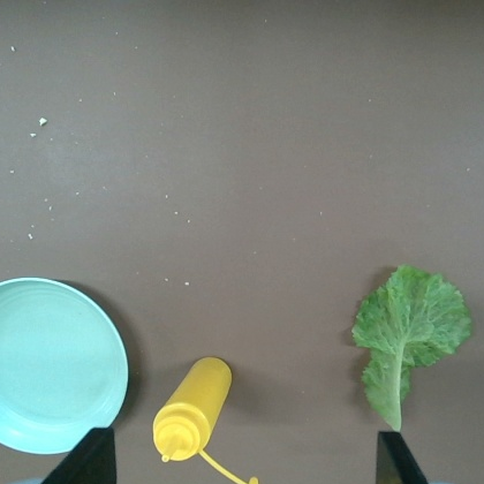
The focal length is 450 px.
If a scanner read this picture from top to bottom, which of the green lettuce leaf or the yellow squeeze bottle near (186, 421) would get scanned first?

the green lettuce leaf

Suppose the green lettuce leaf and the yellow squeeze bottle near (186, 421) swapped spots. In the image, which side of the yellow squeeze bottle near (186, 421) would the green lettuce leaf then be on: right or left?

left

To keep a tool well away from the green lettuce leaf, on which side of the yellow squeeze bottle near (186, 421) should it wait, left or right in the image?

left

